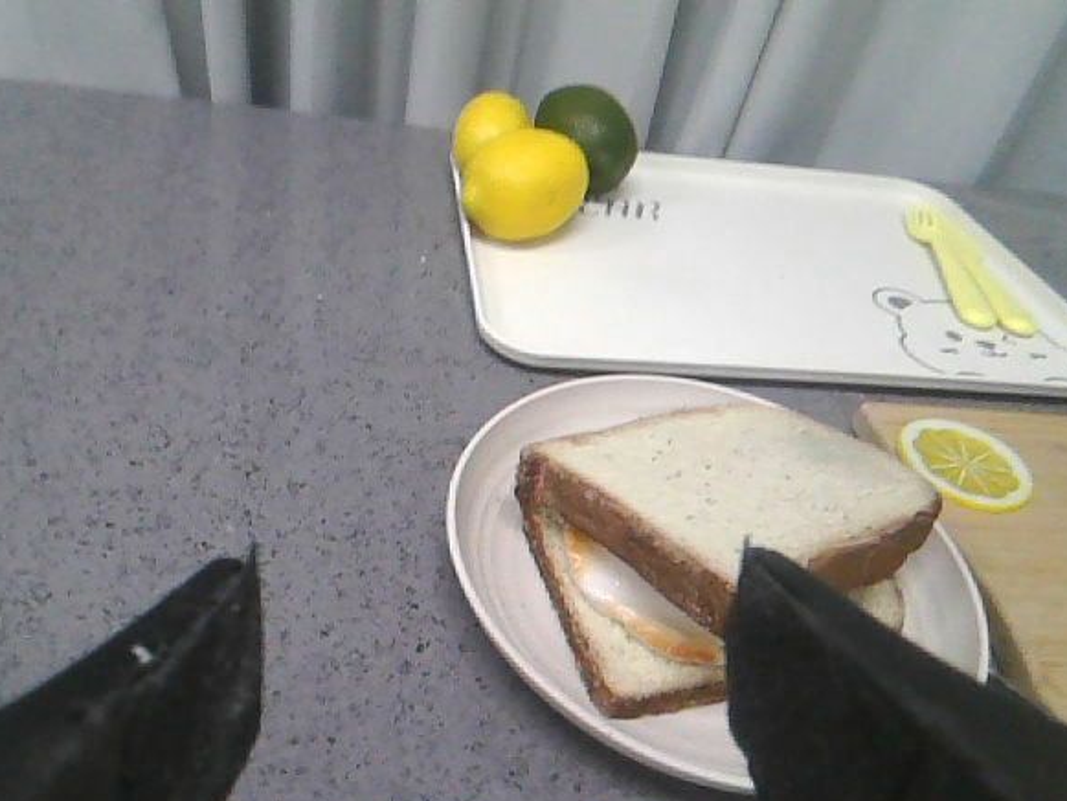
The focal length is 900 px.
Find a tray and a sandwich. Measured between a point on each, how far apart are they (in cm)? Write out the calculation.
Tray: at (720, 267), depth ≈ 56.2 cm
Sandwich: at (643, 509), depth ≈ 30.4 cm
Gap in the image plane ≈ 15.1 cm
Depth gap = 56.2 − 30.4 = 25.8 cm
Distance = √(gap in the image plane² + depth gap²) = √(15.1² + 25.8²) = 29.9 cm
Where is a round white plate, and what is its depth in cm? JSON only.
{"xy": [687, 744], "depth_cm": 29.0}
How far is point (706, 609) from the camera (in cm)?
27.9
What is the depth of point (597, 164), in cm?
57.8
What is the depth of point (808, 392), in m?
0.472
